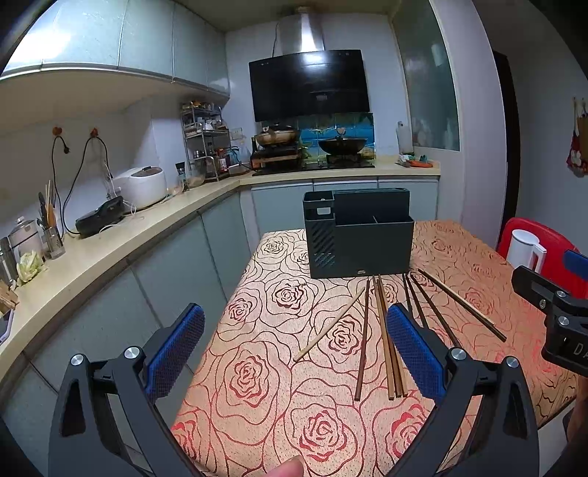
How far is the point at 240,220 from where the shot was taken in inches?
52.78

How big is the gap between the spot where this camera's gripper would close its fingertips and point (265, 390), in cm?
18.8

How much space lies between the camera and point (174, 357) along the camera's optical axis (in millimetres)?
75

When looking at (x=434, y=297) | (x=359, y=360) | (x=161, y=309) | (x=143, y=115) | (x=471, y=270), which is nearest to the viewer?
(x=359, y=360)

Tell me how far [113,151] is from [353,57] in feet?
5.68

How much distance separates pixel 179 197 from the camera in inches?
40.81

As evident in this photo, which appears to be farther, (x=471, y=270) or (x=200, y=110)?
(x=200, y=110)

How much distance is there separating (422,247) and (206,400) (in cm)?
56.0

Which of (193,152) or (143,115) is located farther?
(193,152)

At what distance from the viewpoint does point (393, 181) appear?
114.7cm

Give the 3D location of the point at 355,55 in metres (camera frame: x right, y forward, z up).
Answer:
(0.450, 1.171, 1.368)

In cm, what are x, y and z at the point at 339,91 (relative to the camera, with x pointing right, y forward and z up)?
(32.5, 133.3, 108.5)

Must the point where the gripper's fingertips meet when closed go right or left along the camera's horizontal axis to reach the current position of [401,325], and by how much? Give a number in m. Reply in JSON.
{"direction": "right", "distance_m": 0.051}

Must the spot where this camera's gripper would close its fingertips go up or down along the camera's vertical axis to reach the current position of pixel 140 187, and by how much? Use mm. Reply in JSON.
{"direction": "up", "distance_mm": 306}

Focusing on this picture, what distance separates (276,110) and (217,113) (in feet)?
1.59

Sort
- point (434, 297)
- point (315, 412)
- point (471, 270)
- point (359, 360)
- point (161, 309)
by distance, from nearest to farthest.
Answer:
1. point (315, 412)
2. point (359, 360)
3. point (434, 297)
4. point (471, 270)
5. point (161, 309)

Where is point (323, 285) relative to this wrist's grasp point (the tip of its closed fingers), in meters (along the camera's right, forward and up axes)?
(0.059, 0.308, -0.047)

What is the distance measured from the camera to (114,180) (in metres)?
0.86

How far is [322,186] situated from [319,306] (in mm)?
959

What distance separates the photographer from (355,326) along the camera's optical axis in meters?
0.33

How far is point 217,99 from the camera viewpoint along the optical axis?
146.8 centimetres

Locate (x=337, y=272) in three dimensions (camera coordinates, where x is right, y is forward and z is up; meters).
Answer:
(0.089, 0.450, -0.058)

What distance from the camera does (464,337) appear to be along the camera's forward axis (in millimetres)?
247

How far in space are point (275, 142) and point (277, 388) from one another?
1384 mm

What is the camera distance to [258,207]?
1.35 m

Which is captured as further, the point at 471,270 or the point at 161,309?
the point at 161,309

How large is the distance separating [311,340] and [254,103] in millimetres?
1682
